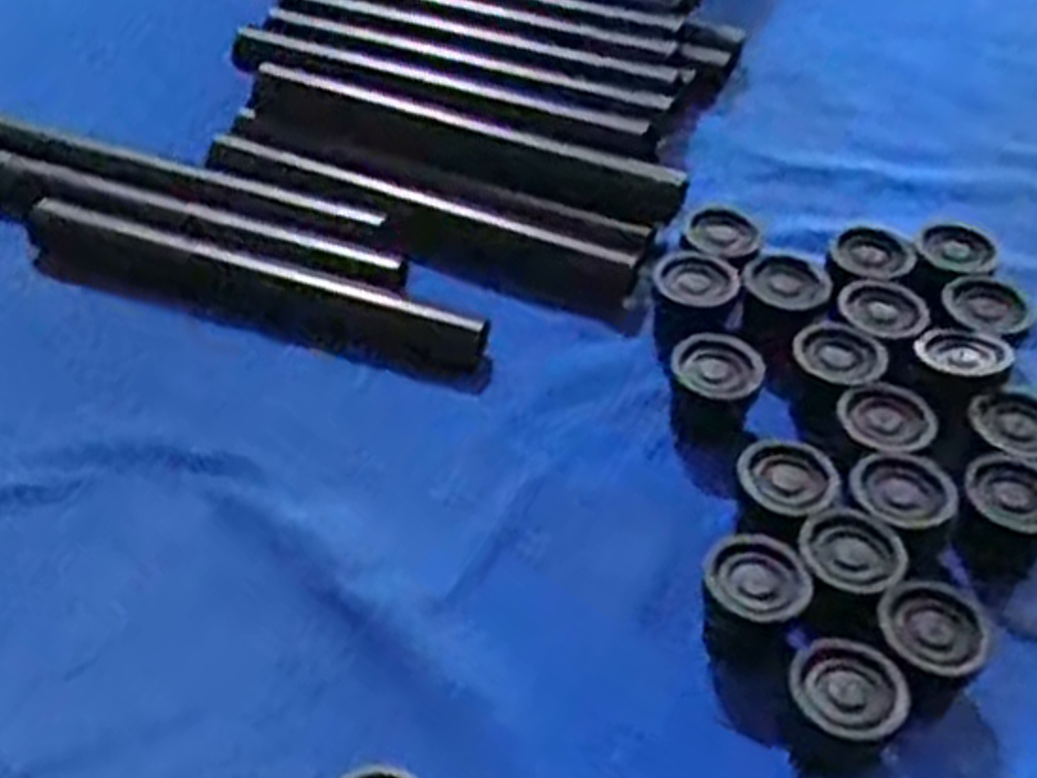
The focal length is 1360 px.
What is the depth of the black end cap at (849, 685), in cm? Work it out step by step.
Edge pixels: (787, 691), (910, 691)
True size ≈ 4.0 cm
Apparent size = 910 - 787 = 123 px
Depth = focal length × true size / apparent size = 1360 × 4.0 / 123 = 44.2 cm
